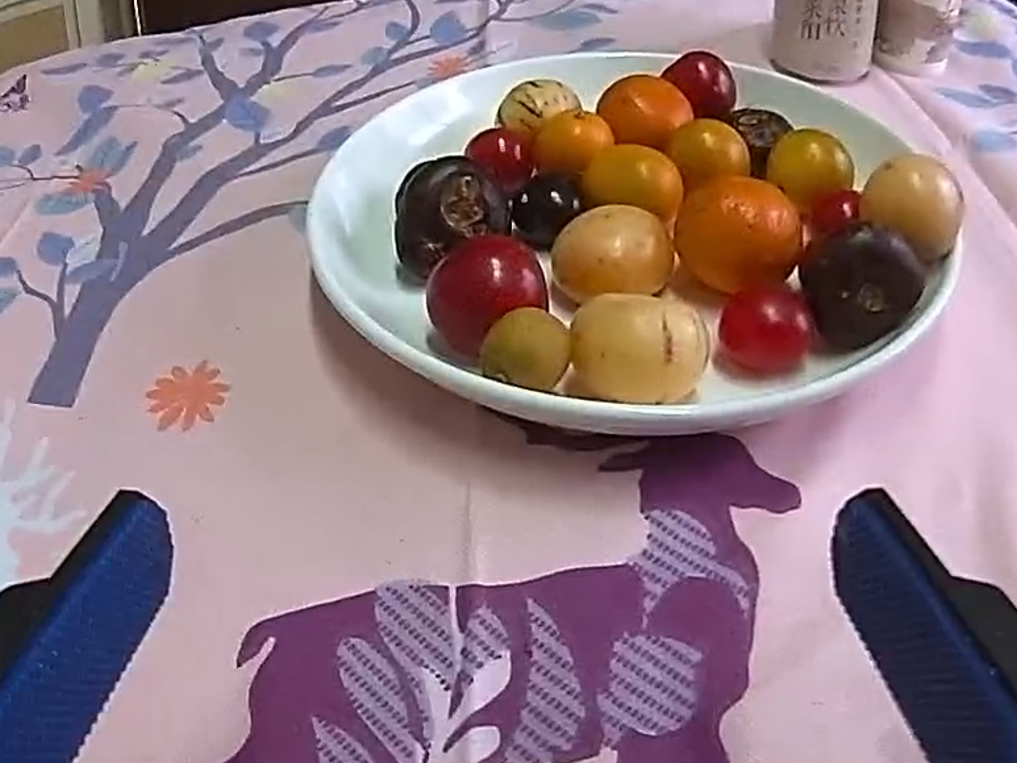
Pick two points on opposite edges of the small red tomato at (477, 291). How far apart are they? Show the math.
Real size ≈ 4.0 cm
Edges: (431, 323), (535, 252)
Apparent size = √((535 - 431)² + (323 - 252)²) = 126 px
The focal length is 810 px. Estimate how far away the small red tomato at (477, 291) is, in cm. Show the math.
Depth = focal length · real size / apparent size = 810 · 4.0 / 126 = 25.7 cm
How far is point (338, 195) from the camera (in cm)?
32.1
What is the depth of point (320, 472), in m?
0.247
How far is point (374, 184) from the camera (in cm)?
34.0
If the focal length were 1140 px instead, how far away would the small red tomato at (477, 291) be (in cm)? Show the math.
Depth = focal length · real size / apparent size = 1140 · 4.0 / 126 = 36.2 cm
